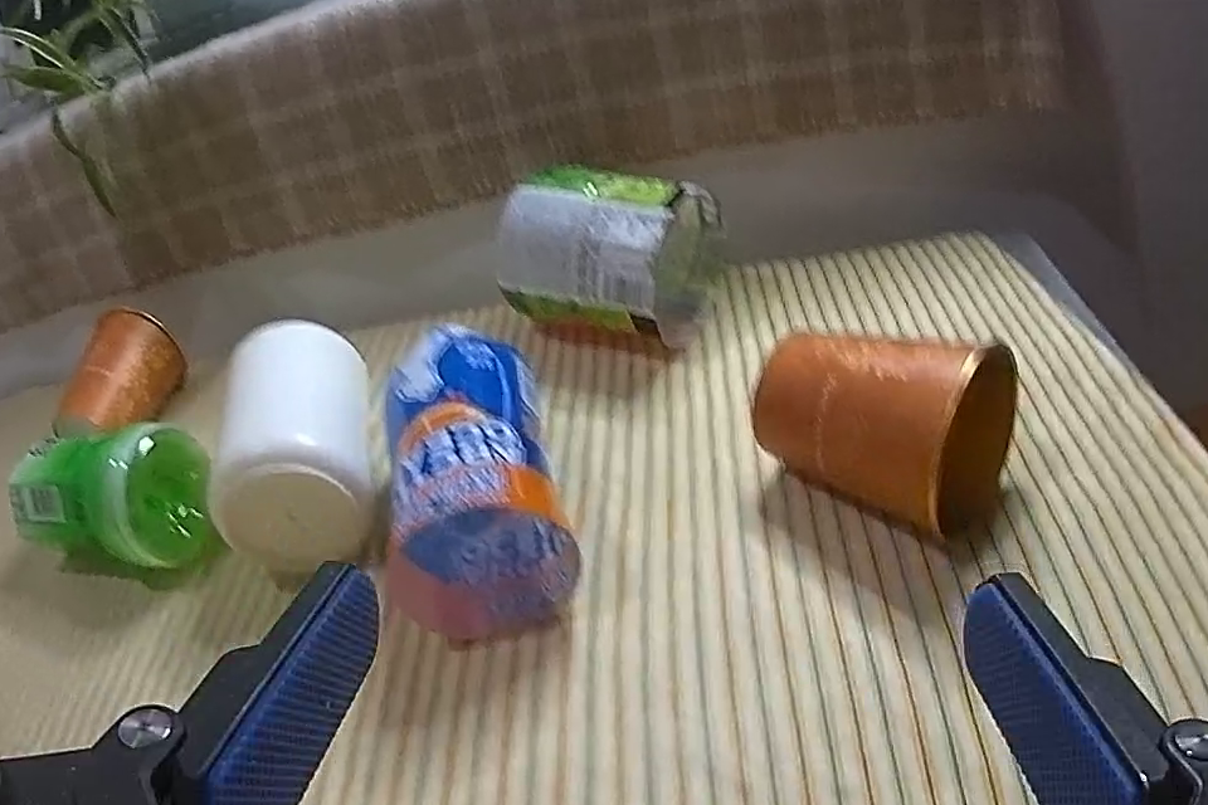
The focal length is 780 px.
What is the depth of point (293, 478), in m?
0.266
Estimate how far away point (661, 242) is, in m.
0.349
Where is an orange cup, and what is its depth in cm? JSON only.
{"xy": [906, 428], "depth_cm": 24.1}
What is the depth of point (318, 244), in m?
0.452
